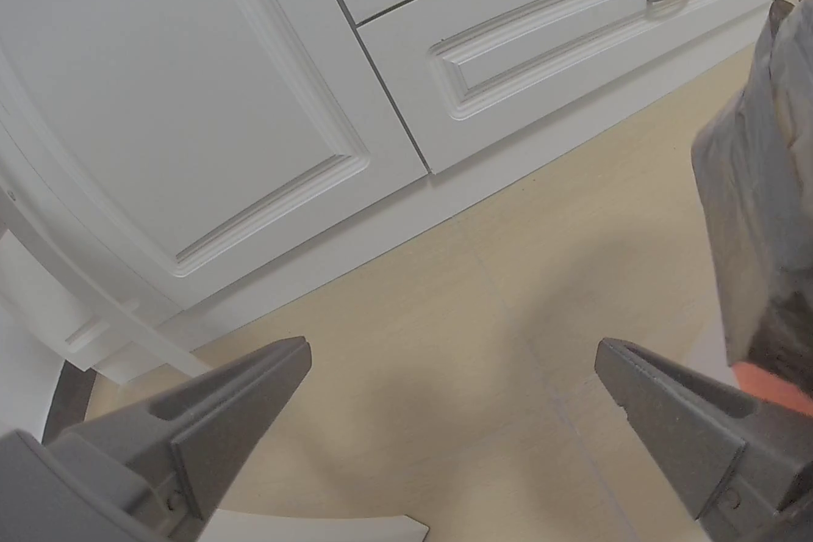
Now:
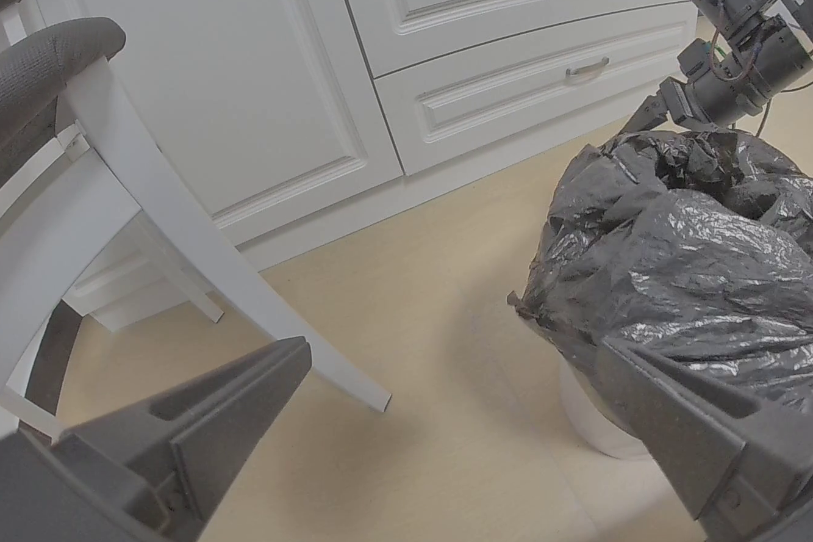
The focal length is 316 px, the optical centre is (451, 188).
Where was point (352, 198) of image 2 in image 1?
[358, 214]
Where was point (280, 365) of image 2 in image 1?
on the gripper
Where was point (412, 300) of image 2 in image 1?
[456, 370]
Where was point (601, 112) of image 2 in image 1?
[690, 59]
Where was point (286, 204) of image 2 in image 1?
[266, 234]
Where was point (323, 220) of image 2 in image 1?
[324, 248]
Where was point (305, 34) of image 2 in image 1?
out of view
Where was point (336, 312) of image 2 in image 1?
[347, 385]
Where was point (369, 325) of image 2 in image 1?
[393, 410]
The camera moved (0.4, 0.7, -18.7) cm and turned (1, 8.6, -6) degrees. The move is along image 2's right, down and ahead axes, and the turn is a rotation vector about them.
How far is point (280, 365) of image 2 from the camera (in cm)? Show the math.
Match in image 1: it moves with the camera, so can't triangulate
Depth by eye ≈ 6.9 cm
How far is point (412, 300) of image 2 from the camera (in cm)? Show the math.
Match in image 1: (456, 370)
Lens distortion: too large to triangulate
Depth by eye ≈ 45.2 cm
